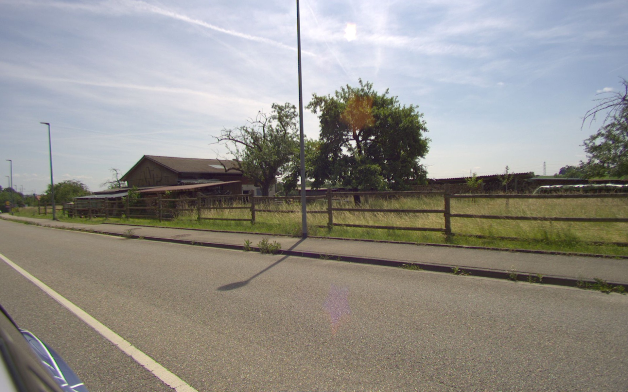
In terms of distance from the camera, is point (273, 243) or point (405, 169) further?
point (405, 169)

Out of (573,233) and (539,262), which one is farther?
(573,233)

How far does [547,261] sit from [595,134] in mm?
20871

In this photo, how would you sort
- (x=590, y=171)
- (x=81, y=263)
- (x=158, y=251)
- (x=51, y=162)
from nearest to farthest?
(x=81, y=263) → (x=158, y=251) → (x=590, y=171) → (x=51, y=162)

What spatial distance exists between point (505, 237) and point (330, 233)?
494 centimetres

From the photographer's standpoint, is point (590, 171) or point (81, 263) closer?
point (81, 263)

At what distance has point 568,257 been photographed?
6408 mm

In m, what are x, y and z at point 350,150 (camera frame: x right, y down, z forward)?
(2.77, -2.92, 21.90)

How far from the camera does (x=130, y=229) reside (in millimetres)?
16212

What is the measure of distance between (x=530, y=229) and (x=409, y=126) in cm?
1073

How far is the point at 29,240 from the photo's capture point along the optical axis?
1457 cm

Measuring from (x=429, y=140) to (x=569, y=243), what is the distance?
45.2 feet

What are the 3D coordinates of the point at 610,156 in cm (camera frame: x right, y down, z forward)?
(1646, -205, 1785)

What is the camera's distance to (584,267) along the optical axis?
18.9 feet

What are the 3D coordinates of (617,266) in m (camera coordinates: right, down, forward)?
(5.31, 1.20, 5.63)

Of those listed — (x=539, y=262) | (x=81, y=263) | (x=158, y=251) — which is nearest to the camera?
(x=539, y=262)

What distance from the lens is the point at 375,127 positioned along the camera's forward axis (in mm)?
19999

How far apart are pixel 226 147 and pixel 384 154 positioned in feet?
42.2

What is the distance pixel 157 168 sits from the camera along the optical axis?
125 feet

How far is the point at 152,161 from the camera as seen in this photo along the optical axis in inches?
1494

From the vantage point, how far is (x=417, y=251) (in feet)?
25.5

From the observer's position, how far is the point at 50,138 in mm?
28016

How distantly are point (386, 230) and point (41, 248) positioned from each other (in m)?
11.9
